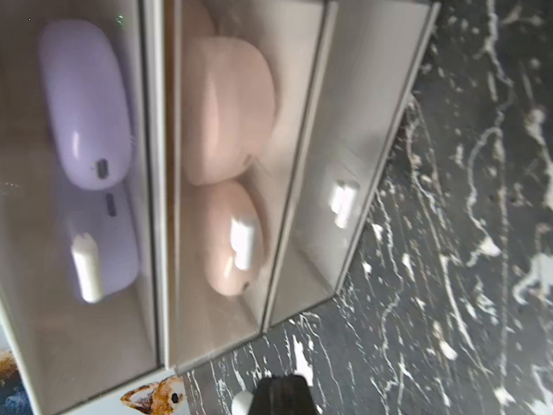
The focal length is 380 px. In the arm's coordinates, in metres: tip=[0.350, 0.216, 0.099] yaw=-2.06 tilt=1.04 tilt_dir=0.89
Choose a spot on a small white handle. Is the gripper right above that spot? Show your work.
Small white handle: pixel (243, 232)
Where the gripper would land: (485, 293)
Gap right in the picture ≈ -0.046 m
Gap up in the picture ≈ 0.021 m
Picture right, in the arm's axes = (cos(yaw), sin(yaw)) = (cos(-2.06), sin(-2.06)) = (-0.470, -0.883)
Picture up, in the arm's axes = (-sin(yaw), cos(yaw)) = (0.883, -0.470)
Move = gap right * picture right + gap up * picture up = -0.046 * (-0.470, -0.883) + 0.021 * (0.883, -0.470) = (0.040, 0.031) m
Target = tip + move = (0.350, 0.216) + (0.040, 0.031) = (0.390, 0.247) m
Length of the move = sqrt(0.040^2 + 0.031^2) = 0.051 m
Lined up (within 0.02 m)? 0.051 >= 0.02, so no
